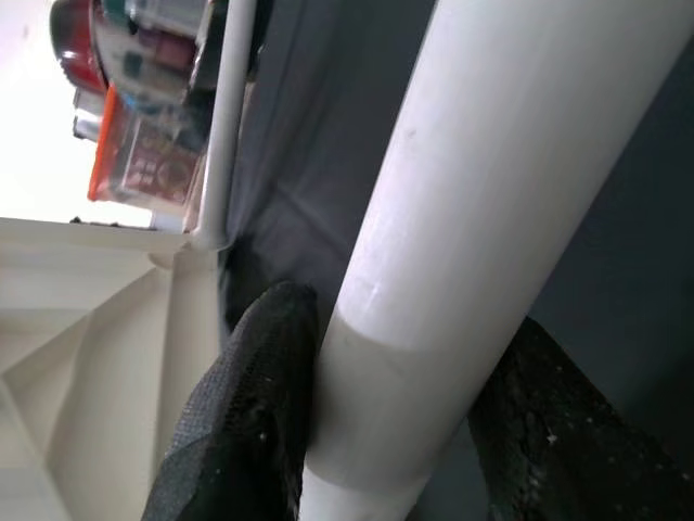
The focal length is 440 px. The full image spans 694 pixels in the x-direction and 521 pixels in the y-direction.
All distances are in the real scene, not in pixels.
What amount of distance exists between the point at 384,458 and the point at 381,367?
20 mm

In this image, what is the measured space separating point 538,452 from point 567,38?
2.13 inches

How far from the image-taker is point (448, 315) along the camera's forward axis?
6.3 cm

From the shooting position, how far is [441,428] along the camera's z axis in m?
0.07

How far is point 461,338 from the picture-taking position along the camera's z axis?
65 mm

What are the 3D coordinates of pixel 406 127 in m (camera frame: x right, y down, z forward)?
(0.009, -0.019, 0.066)

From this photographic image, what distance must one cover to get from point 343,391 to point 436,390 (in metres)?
0.01

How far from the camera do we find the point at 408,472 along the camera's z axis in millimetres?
79

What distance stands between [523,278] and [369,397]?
0.100 feet

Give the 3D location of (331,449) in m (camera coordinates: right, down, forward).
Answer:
(-0.003, 0.034, 0.078)

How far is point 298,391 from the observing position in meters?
0.07

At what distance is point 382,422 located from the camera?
0.238 feet

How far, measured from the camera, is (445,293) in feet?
0.20

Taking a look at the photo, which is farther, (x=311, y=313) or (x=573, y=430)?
(x=311, y=313)

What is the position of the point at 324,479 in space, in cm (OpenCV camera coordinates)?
(-0.4, 4.1, 8.1)

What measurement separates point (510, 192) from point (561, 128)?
10 mm

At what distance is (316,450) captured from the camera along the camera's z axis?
0.08 meters

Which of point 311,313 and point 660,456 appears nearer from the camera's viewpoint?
point 660,456

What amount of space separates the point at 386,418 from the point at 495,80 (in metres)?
0.05

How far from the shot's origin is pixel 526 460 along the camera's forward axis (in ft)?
0.21

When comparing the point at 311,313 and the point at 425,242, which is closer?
the point at 425,242
